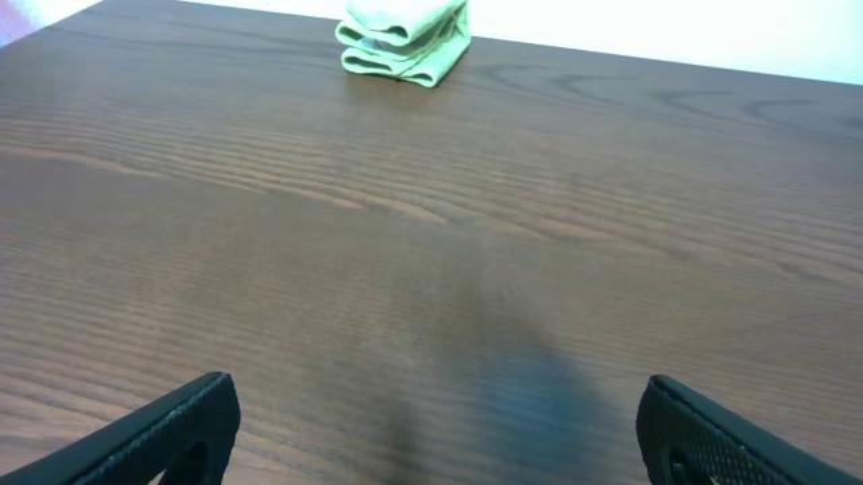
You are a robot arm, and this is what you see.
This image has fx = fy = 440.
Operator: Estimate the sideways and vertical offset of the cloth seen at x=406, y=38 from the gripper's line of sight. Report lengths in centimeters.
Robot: 2.8 cm to the left and 6.4 cm up
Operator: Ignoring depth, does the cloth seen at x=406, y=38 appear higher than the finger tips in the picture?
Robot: yes
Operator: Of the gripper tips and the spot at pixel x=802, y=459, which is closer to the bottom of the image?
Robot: the spot at pixel x=802, y=459
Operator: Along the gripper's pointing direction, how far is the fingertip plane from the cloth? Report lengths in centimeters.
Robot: 40.3 cm
